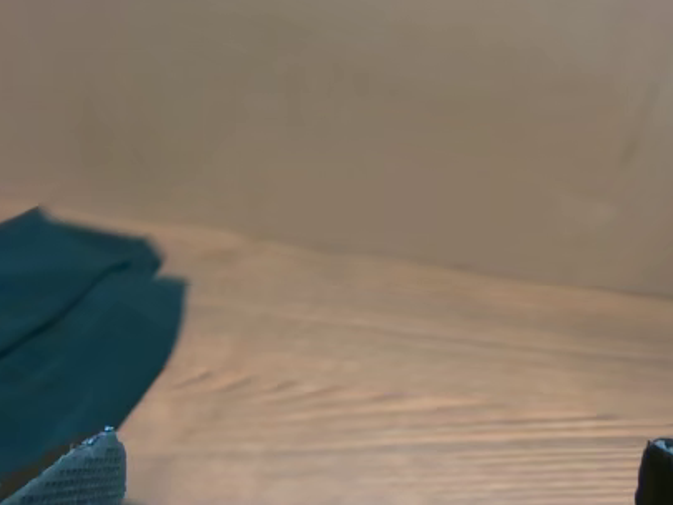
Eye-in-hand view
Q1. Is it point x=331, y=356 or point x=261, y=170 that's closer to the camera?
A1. point x=331, y=356

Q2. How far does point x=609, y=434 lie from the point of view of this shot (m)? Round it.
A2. 0.41

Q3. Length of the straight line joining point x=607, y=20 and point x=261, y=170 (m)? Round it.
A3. 0.38

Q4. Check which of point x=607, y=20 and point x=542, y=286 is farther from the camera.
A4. point x=542, y=286

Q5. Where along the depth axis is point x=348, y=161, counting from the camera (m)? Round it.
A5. 0.59

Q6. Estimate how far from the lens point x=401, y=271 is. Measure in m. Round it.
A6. 0.62

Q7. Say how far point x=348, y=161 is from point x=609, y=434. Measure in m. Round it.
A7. 0.37

